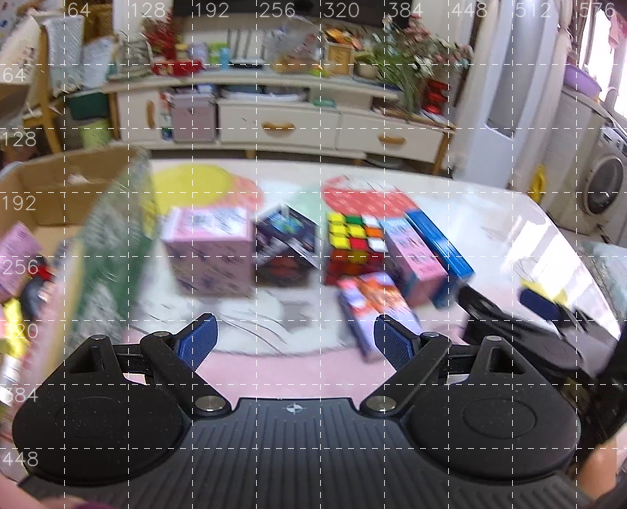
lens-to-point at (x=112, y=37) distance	100 cm
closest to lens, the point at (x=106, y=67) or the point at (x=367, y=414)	The point at (x=367, y=414)
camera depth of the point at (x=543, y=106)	95 cm
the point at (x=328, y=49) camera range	115 cm
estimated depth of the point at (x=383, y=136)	129 cm
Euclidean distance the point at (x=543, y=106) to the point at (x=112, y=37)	214 cm
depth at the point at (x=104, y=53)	103 cm
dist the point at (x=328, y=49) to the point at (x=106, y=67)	111 cm
